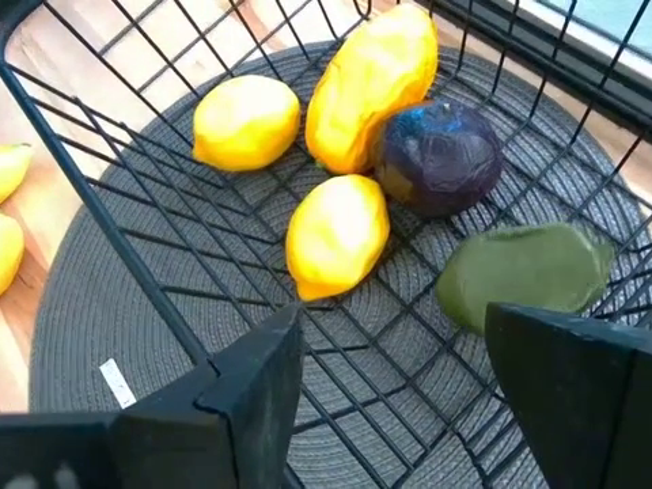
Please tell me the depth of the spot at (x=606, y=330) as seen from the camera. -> 2.7 in
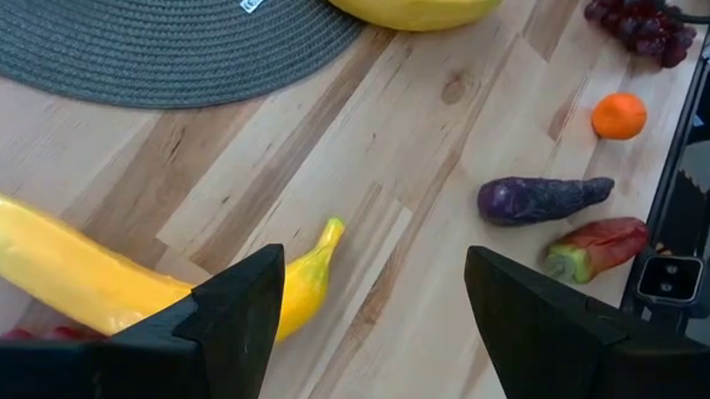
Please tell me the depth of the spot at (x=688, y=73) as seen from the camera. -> 18.1 in
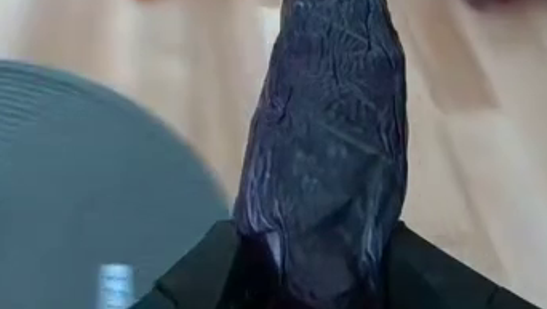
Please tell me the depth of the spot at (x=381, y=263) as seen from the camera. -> 3.7 in
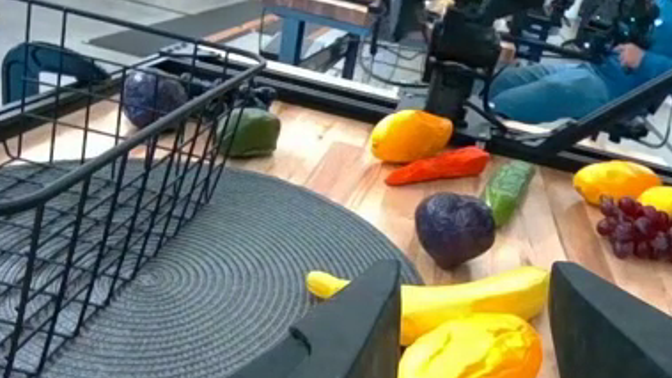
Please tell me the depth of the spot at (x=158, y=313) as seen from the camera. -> 14.2 in
